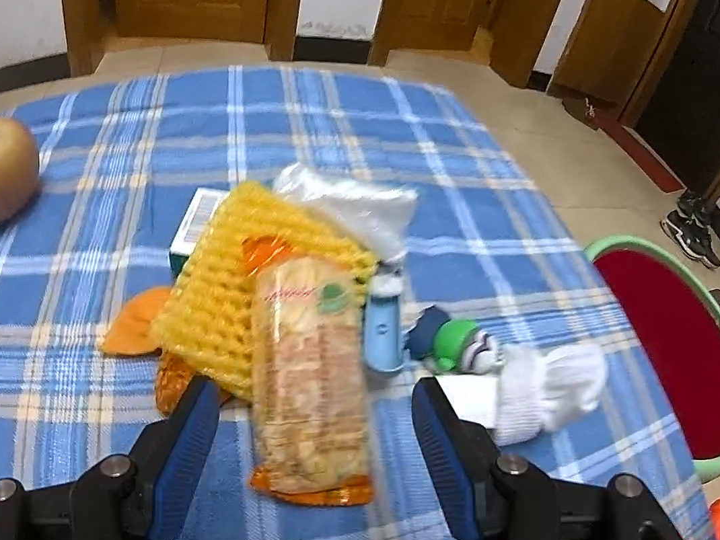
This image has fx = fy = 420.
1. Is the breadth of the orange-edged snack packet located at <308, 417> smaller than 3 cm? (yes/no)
no
